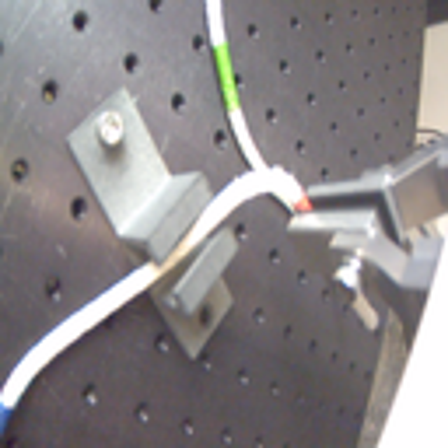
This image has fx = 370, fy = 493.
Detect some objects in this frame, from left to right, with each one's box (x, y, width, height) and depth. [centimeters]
gray metal bracket: [70, 91, 168, 266]; 13.7 cm
silver screw: [98, 112, 28, 35]; 13.1 cm

